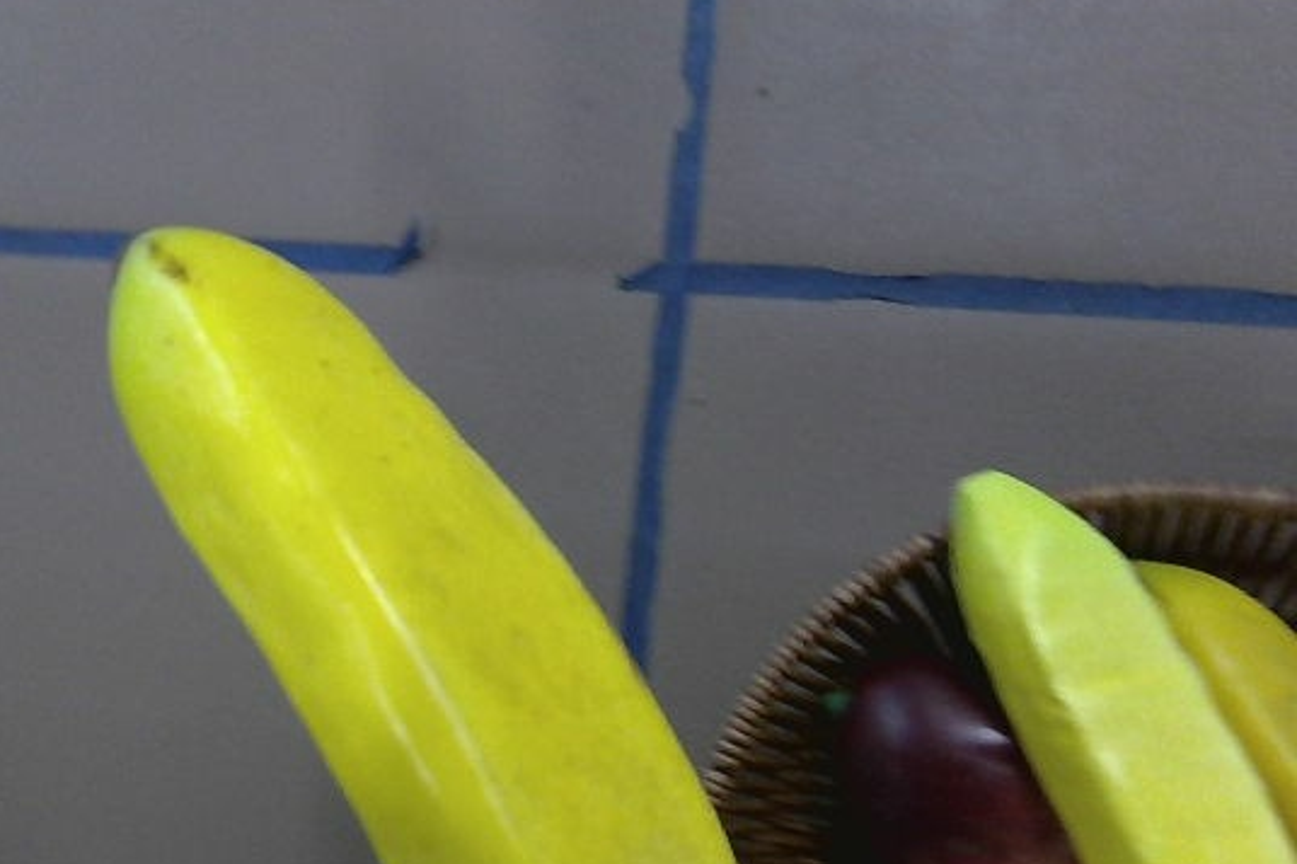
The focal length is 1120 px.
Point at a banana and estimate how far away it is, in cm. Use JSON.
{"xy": [492, 736], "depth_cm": 12.2}
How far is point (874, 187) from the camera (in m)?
0.33
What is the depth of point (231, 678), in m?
0.38
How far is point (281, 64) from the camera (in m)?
0.38
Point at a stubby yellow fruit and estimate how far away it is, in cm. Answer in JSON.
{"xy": [1235, 640], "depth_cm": 25.4}
